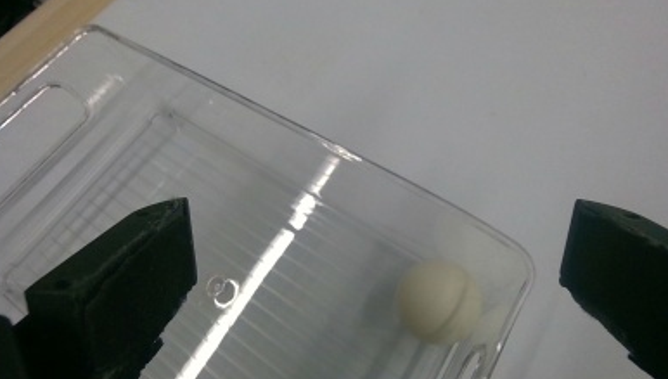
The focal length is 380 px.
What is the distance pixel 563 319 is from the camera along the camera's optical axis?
7.82 inches

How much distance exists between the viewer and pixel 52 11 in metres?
0.38

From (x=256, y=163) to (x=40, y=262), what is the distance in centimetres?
15.2

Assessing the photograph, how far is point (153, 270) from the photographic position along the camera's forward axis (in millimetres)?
71

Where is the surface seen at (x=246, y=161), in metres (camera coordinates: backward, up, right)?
(-0.258, 0.019, -0.059)

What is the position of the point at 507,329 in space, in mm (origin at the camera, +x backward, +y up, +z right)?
(-129, -49, 60)

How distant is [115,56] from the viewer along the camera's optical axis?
8.73 inches

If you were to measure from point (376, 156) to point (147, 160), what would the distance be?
16.0cm

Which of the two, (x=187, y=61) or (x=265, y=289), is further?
(x=187, y=61)

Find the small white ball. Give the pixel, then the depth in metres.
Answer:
[436,301], 0.167 metres

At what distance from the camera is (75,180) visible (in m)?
0.27

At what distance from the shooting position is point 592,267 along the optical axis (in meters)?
0.07

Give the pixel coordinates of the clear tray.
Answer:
[341, 158]

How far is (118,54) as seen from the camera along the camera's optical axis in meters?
0.22

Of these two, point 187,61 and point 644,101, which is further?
point 187,61

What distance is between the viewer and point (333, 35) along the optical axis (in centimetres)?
29.6

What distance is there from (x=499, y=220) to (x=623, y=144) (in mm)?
98

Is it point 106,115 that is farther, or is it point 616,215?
point 106,115

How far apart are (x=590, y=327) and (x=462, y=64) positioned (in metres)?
0.19
